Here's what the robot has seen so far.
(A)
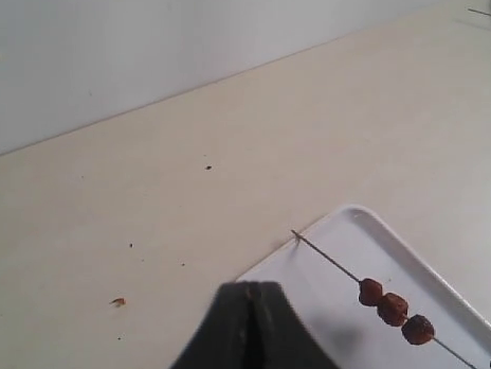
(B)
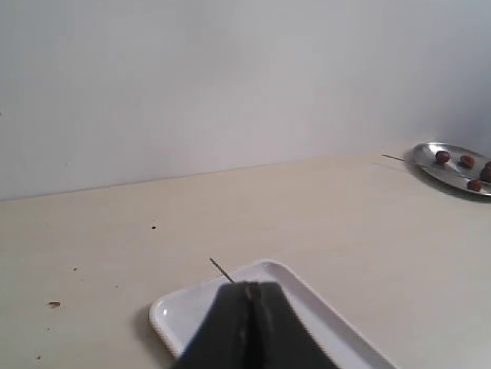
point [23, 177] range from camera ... 66.9 cm.
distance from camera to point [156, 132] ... 73.4 cm.
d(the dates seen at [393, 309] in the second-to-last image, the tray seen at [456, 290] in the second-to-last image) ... 10.9 cm.
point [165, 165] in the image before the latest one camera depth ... 55.7 cm.
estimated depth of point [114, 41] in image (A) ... 50.0 cm.
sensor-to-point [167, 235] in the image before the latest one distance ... 50.9 cm.
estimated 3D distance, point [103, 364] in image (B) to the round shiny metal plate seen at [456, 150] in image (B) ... 85.8 cm.
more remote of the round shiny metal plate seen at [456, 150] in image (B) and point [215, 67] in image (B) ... The round shiny metal plate seen at [456, 150] in image (B).
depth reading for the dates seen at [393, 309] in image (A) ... 44.0 cm.
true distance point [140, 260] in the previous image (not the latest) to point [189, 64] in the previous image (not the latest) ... 23.1 cm.
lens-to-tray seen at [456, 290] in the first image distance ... 51.2 cm.
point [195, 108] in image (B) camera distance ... 74.5 cm.
